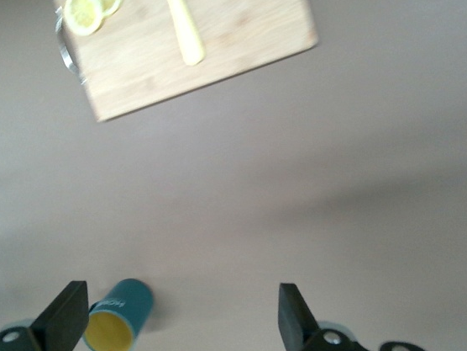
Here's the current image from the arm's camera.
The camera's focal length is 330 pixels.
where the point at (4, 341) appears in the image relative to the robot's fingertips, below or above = below
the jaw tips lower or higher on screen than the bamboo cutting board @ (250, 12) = lower
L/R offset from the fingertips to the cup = left: 12.6 centimeters
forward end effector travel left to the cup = 31.3 centimeters
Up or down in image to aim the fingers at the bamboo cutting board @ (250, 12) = up
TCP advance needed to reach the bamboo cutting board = 30.3 centimeters
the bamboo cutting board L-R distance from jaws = right: 7.0 centimeters
